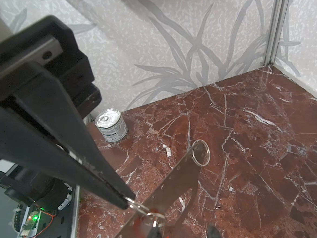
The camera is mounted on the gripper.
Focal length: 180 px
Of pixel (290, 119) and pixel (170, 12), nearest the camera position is pixel (290, 119).
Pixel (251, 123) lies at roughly 493 millimeters from the camera.
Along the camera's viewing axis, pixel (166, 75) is 688 millimeters out.
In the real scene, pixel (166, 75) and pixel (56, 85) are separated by 604 millimeters, point to point.
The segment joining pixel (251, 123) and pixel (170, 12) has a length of 388 millimeters.
